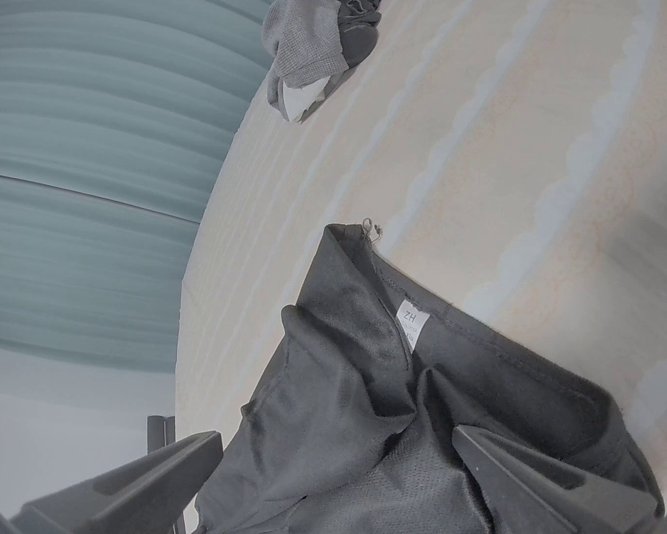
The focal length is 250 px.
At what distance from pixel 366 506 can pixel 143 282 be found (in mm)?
1988

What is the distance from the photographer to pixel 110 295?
146.1 centimetres

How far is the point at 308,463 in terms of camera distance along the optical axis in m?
0.122

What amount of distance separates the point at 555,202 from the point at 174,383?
9.158 ft

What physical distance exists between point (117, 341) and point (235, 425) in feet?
7.210

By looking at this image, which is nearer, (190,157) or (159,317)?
(190,157)

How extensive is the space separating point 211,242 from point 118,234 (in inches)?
45.01

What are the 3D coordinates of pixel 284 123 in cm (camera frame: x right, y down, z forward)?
(-8.6, -25.7, 42.8)

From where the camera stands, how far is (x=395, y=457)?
0.092 metres

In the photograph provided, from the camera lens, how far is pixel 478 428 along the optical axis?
0.249 ft

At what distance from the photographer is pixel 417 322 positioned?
0.412ft

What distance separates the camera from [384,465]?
94 millimetres

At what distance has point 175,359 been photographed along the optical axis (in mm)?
2032

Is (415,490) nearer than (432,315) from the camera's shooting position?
Yes

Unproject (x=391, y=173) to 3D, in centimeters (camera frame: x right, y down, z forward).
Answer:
(4.1, -6.6, 17.4)

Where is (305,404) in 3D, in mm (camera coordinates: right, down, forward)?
(-19, 94, 158)

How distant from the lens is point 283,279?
26.2 cm

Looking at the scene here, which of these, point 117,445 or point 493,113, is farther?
point 117,445

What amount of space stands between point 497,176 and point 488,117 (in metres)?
0.042

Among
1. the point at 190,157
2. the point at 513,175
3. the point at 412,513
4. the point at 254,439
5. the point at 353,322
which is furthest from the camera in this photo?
the point at 190,157

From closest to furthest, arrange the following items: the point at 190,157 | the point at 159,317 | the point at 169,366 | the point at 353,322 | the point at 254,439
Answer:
the point at 353,322
the point at 254,439
the point at 190,157
the point at 159,317
the point at 169,366

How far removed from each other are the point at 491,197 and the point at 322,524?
0.207 metres

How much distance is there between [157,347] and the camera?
1.885m
